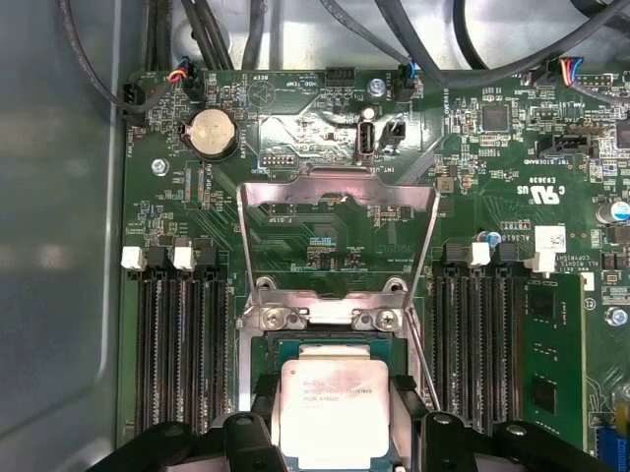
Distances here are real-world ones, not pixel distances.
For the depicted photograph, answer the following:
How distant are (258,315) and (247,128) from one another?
8.1cm

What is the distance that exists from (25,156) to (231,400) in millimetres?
116

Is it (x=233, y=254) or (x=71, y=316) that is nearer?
(x=71, y=316)

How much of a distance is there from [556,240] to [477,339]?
0.179 feet

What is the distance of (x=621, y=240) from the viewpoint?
16.2 cm

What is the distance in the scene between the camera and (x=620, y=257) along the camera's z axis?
0.162 meters

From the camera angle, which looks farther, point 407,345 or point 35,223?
point 407,345

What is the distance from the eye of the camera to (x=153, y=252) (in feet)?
0.496

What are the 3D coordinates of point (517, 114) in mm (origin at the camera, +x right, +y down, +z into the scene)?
(89, -55, 169)

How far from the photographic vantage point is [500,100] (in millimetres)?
169

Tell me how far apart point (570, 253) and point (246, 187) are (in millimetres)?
140

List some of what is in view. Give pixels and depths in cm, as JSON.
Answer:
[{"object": "cpu", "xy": [335, 414], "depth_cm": 15.4}]

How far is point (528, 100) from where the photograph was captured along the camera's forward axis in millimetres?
169

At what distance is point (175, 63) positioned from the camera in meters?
0.190

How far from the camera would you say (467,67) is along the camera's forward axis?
18.2 cm

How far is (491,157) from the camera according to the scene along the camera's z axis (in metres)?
0.168

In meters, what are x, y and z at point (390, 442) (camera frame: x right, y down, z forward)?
(0.031, 0.082, 0.157)

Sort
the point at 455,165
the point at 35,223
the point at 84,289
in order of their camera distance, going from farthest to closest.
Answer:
1. the point at 455,165
2. the point at 84,289
3. the point at 35,223
